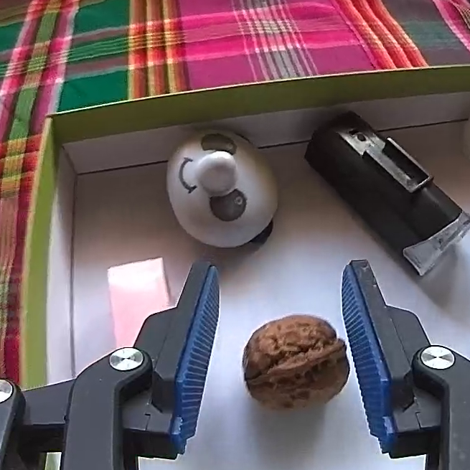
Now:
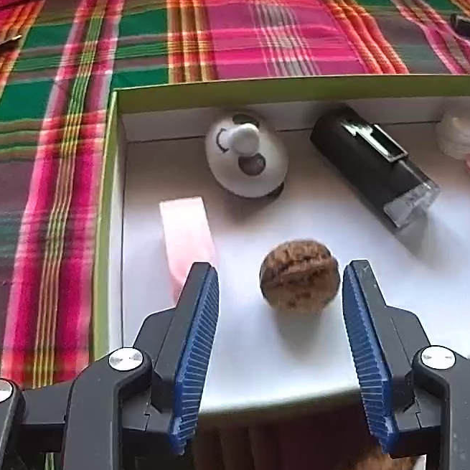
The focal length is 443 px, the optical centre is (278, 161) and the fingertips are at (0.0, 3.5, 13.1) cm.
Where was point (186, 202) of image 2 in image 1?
[141, 267]
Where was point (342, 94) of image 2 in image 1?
[344, 97]
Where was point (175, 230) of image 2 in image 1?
[127, 305]
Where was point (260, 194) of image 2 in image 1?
[240, 241]
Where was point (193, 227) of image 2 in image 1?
[150, 298]
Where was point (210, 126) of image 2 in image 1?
[173, 153]
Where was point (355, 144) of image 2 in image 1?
[363, 166]
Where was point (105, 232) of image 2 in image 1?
[42, 304]
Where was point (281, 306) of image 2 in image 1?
[274, 406]
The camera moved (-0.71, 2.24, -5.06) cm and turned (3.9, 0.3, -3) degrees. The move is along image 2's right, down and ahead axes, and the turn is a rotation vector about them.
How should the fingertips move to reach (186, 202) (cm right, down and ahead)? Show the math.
Match in image 1: (141, 267)
Lens distortion: noticeable, but triangulation still works here
Without the rotation = (141, 267) rotated by (-3.9, -0.3, 3) degrees = (130, 292)
Shift in y = 292 - 202 = 90 px
Pixels from centre = 292 - 161 = 131 px
Depth = (focal length * move down - pixels from centre * move ahead) / shift = (443 * 2.24 - 131 * (-5.06)) / 90 = (992.32 - (-662.86)) / 90 = 1655.18 / 90 = 18.4 cm
Right of the camera = (x - centre x) * depth / focal length = (186 - 278) * 18.4 / 443 = -3.8 cm
Down from the camera = (y - centre y) * depth / focal length = (202 - 161) * 18.4 / 443 = 1.7 cm
Offset = (right, down, depth) - fingertips = (-3.8, 1.7, 18.4) - (0.0, 3.5, 13.1) = (-3.8, -1.8, 5.3) cm
Would closing now pinch that exact spot? no
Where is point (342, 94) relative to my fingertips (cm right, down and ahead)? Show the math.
Match in image 1: (344, 97)
Lens distortion: small
Without the rotation = (344, 97) rotated by (-3.9, -0.3, 3) degrees = (344, 131)
Shift in y = 131 - 94 = 37 px
Pixels from centre = 131 - 161 = -30 px
Depth = (focal length * move down - pixels from centre * move ahead) / shift = (443 * 2.24 - (-30) * (-5.06)) / 37 = (992.32 - 151.8) / 37 = 840.52 / 37 = 22.7 cm
Right of the camera = (x - centre x) * depth / focal length = (342 - 278) * 22.7 / 443 = 3.3 cm
Down from the camera = (y - centre y) * depth / focal length = (94 - 161) * 22.7 / 443 = -3.4 cm
Offset = (right, down, depth) - fingertips = (3.3, -3.4, 22.7) - (0.0, 3.5, 13.1) = (3.3, -6.9, 9.6) cm
Would closing now pinch that exact spot? no
